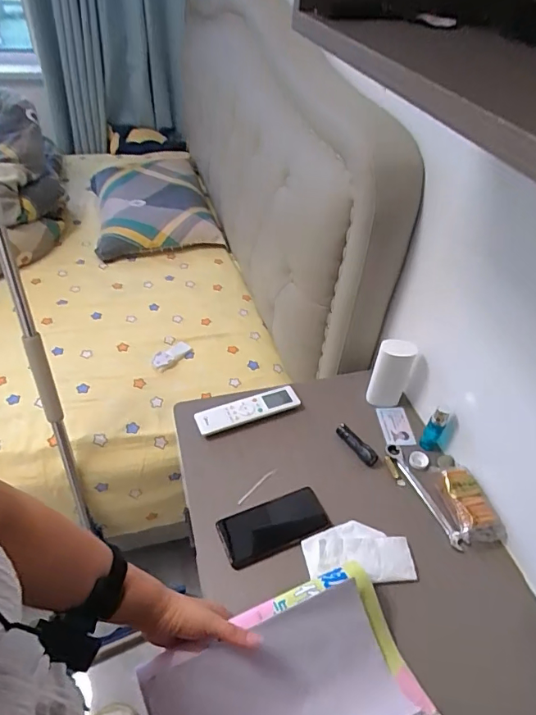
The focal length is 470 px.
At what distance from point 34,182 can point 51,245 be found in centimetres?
18.9

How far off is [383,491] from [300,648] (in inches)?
11.04

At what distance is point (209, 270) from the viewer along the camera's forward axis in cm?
147.1

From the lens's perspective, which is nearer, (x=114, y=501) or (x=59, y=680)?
(x=59, y=680)

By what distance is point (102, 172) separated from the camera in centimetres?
171.4

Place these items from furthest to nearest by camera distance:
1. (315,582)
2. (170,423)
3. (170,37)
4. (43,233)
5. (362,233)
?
(170,37), (43,233), (170,423), (362,233), (315,582)

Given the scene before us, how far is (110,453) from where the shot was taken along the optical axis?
3.436ft

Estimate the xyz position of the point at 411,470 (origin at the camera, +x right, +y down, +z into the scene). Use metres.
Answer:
(0.246, 0.193, 0.798)

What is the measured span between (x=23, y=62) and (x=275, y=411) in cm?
177.0

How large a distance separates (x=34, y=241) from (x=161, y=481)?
2.785 feet

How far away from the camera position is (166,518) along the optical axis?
119.1cm

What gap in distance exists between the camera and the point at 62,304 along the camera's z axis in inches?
51.98

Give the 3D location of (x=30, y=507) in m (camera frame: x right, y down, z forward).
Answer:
(-0.228, 0.144, 0.447)

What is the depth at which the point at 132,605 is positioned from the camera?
499 mm

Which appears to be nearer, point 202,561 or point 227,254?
point 202,561

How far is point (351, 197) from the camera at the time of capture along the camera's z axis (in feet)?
2.656

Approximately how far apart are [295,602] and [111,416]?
0.669 meters

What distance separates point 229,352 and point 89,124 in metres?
1.321

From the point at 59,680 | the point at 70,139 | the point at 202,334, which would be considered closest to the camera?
the point at 59,680

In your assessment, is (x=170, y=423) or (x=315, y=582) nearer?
(x=315, y=582)

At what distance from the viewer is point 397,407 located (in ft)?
2.925

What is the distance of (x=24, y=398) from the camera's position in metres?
1.103

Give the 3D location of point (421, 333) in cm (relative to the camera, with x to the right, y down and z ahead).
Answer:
(27.7, -4.4, 84.0)
